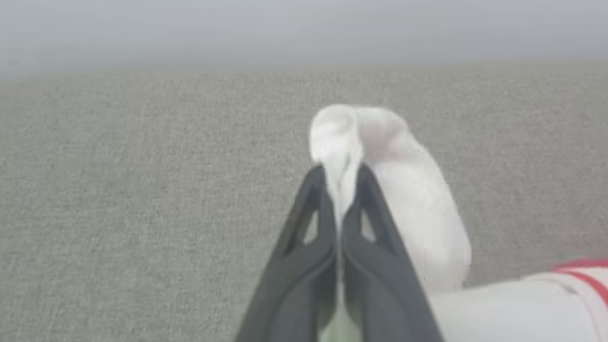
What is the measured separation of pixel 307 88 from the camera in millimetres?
356

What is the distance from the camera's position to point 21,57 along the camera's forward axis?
1.760 ft

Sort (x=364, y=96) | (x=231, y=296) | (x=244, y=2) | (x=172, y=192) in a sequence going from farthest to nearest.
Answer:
1. (x=244, y=2)
2. (x=364, y=96)
3. (x=172, y=192)
4. (x=231, y=296)

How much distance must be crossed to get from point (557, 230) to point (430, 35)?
0.317 m

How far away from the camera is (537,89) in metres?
0.345

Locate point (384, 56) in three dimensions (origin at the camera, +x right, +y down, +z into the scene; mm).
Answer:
(88, -127, 536)

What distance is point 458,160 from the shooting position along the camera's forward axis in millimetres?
292

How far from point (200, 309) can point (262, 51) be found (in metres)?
0.350

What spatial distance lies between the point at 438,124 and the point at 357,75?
0.076 m

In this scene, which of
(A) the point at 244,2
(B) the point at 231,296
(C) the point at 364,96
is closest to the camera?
(B) the point at 231,296

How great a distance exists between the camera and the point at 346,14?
496mm

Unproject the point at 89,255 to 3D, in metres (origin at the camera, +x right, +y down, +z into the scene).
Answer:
(-0.108, 0.043, 0.264)

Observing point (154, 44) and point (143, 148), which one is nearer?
point (143, 148)

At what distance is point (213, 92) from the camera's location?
1.180ft

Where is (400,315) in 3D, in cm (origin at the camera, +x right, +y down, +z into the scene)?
(1.4, 2.0, 7.0)

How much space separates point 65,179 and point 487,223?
9.53 inches

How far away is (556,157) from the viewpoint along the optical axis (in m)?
0.290

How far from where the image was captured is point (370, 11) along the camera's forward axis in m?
0.494

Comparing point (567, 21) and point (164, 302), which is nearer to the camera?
point (164, 302)

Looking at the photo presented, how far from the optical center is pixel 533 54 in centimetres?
53.4

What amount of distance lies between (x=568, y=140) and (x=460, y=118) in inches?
2.76

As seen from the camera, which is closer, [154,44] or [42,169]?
[42,169]

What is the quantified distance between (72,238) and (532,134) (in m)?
0.277
